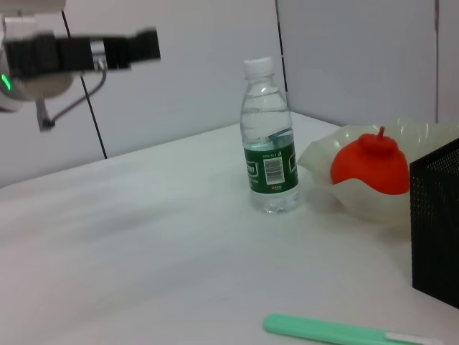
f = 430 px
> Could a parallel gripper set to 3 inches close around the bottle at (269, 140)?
Yes
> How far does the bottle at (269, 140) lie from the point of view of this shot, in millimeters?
483 millimeters
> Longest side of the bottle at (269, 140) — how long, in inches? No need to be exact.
7 inches
